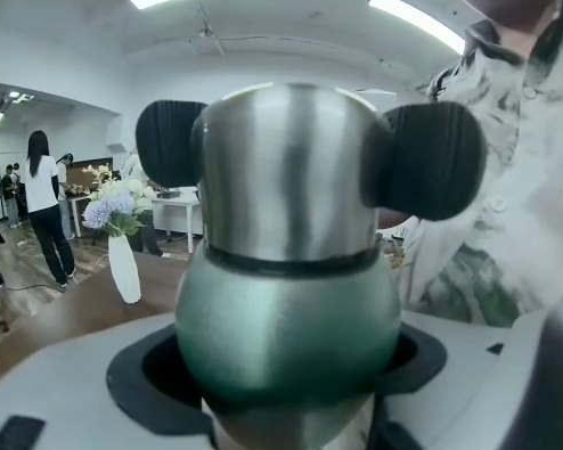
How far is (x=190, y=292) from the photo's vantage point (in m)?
0.065

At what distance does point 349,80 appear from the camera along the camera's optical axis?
79.73 inches

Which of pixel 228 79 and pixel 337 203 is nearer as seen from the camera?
pixel 337 203

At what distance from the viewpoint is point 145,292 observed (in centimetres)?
46.6

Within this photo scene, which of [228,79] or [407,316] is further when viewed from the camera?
[228,79]

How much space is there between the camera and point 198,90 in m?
1.983

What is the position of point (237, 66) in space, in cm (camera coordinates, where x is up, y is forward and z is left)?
(230.5, 191.3, 64.5)

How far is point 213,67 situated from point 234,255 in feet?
10.210

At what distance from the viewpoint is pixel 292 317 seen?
5.2 cm

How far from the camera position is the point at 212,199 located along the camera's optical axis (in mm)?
62

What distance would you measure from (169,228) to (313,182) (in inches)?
127.13

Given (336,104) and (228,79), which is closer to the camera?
(336,104)

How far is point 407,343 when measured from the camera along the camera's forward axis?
0.190ft

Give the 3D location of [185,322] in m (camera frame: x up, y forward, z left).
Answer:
(-0.043, 0.063, 0.041)

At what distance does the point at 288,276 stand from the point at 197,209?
283.3 centimetres

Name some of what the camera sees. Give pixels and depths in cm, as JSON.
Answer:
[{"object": "travel cup", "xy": [285, 313], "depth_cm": 5.2}]

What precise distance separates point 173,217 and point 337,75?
3.427m

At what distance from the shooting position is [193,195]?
2470 mm
